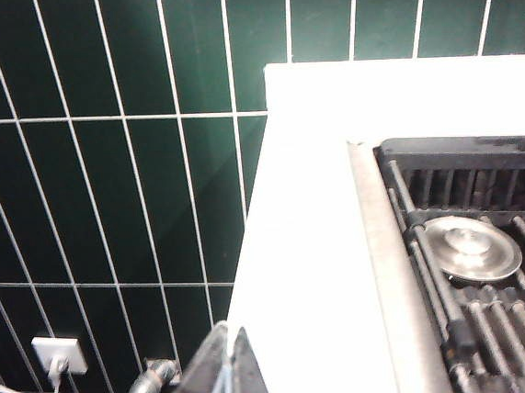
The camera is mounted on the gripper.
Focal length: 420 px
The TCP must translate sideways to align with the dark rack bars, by 0.167 m right.
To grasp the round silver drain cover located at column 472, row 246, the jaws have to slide right.
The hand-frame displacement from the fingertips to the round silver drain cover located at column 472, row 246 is 0.178 m right, 0.150 m down and 0.222 m forward.
